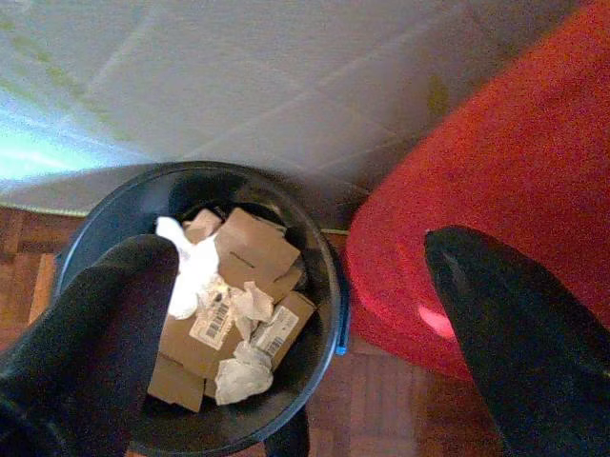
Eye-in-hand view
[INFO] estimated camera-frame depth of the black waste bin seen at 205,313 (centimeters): 51.0
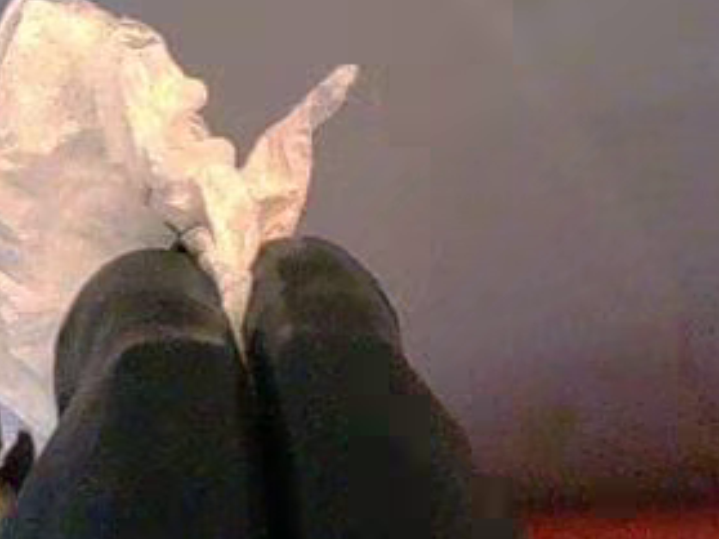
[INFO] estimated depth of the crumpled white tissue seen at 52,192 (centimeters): 11.2
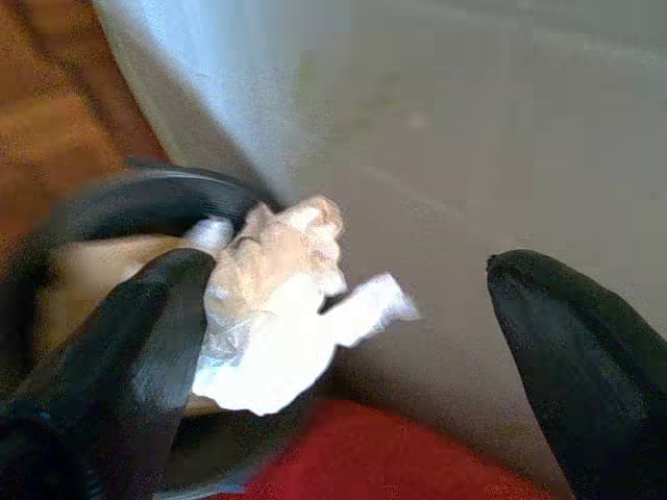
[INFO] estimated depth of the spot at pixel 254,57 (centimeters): 32.3
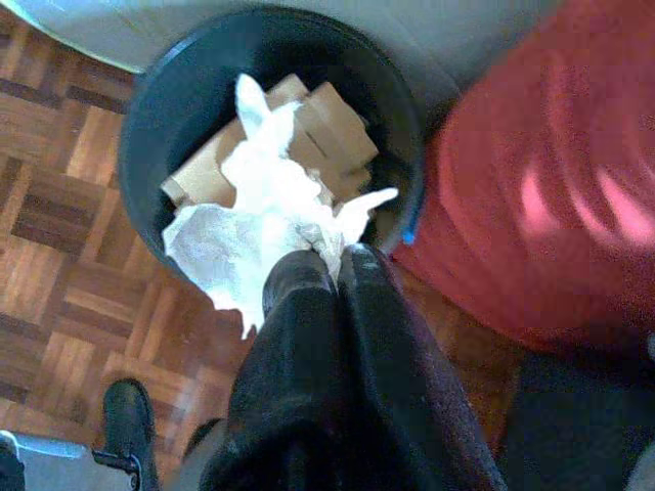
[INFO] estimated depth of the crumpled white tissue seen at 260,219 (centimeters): 11.2
